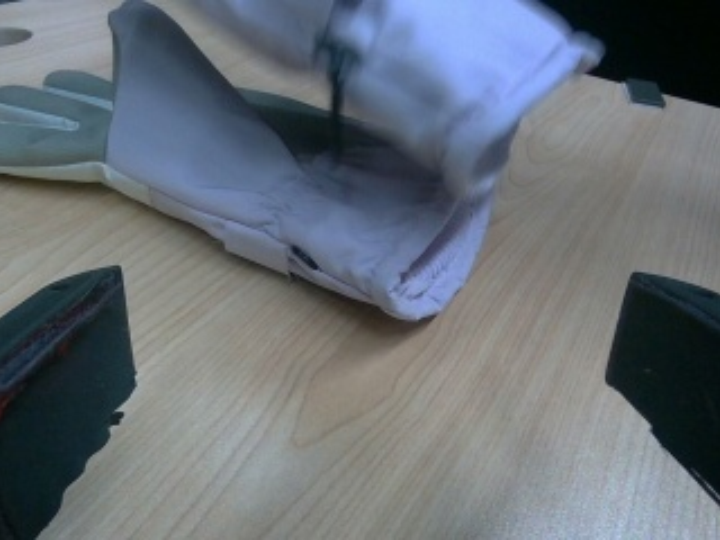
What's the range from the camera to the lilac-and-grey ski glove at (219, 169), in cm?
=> ~18.7 centimeters
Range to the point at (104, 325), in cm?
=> ~7.4 centimeters
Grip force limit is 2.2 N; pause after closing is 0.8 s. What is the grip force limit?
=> 2.2 N
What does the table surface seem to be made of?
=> Wood or wood-effect laminate
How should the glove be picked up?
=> Gently pinch its fabric cuff
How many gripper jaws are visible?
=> Two gripper jaws are visible.
